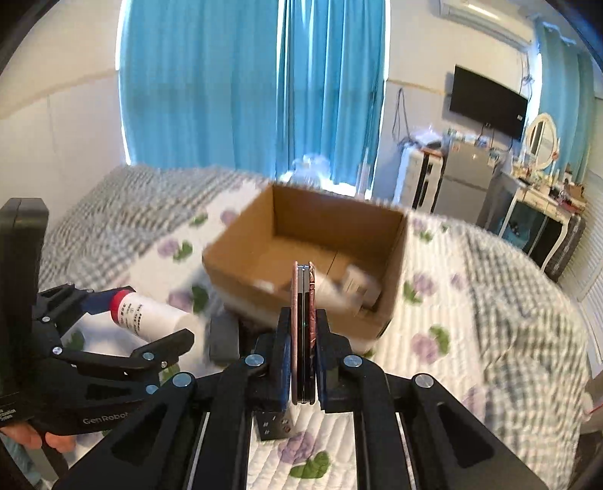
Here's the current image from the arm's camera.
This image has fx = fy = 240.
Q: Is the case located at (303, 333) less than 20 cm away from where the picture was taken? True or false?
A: True
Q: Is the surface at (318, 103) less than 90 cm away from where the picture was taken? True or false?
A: False
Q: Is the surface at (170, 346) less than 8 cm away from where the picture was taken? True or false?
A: False
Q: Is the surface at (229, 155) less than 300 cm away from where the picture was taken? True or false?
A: True
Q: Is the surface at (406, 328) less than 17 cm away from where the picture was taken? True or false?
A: False
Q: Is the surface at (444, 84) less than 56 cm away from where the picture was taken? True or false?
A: False
